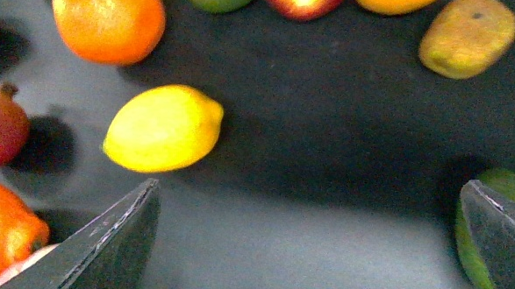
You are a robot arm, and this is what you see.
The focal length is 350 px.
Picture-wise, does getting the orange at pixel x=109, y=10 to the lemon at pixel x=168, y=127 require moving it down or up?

down

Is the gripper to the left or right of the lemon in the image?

right

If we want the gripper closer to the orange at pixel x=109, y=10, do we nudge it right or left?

left

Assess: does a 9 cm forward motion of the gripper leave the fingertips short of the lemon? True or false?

true

